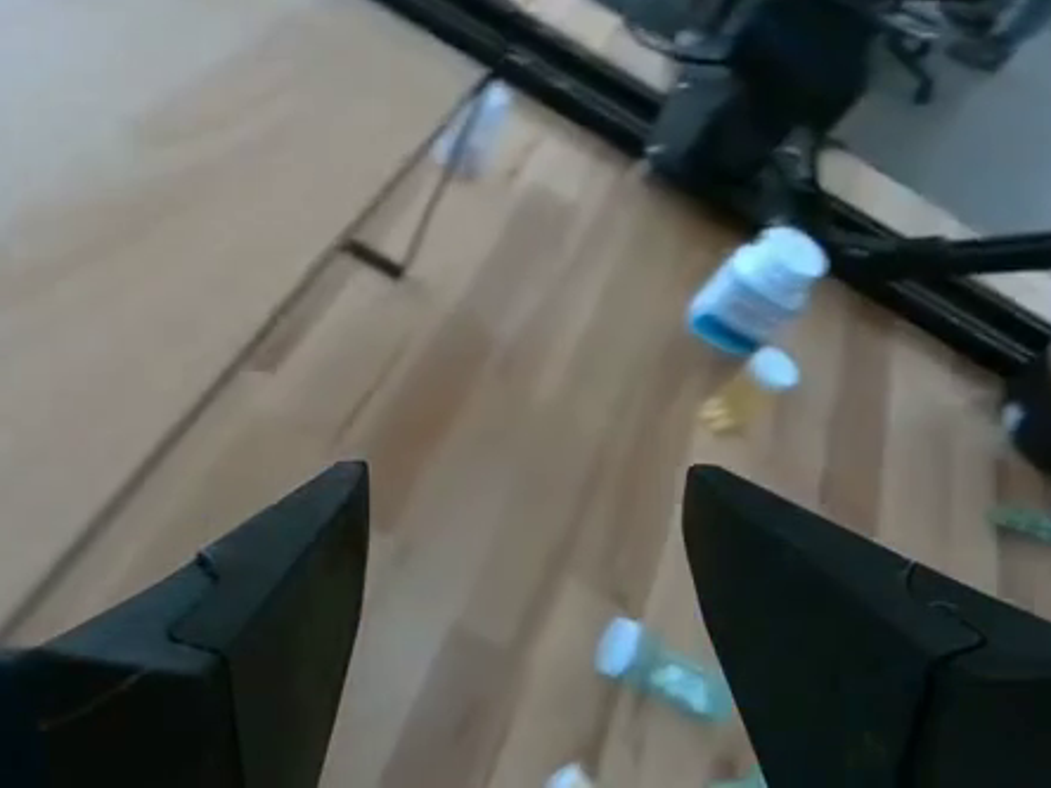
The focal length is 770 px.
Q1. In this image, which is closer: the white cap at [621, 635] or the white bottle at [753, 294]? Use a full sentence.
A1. Comparing how far the white cap at [621, 635] and the white bottle at [753, 294] are from the camera, the nearer is the white cap.

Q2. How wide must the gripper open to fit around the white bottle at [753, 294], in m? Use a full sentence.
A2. Measured across, the white bottle at [753, 294] comes to 0.053 meters.

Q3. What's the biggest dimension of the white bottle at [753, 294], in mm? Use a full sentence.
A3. A ruler laid along the white bottle at [753, 294] would read about 90 millimeters.

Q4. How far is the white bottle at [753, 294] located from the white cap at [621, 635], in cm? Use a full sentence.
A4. The distance from the white bottle at [753, 294] to the white cap at [621, 635] is 23.1 centimeters.

